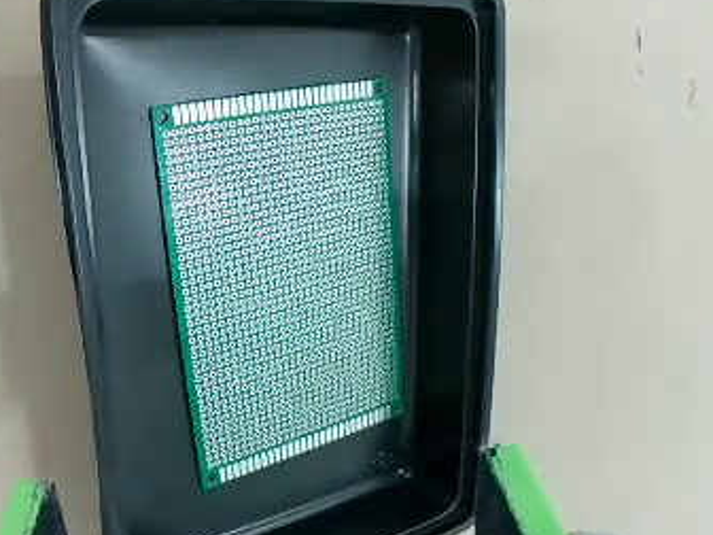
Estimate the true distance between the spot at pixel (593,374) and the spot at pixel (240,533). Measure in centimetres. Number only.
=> 18.9
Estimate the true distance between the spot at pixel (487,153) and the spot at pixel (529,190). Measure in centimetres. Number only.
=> 6.7
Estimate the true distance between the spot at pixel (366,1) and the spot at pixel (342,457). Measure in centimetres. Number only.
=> 15.5
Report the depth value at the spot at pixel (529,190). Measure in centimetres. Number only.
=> 29.7
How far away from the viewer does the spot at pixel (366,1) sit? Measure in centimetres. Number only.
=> 20.2
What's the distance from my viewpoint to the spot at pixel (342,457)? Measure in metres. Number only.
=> 0.267
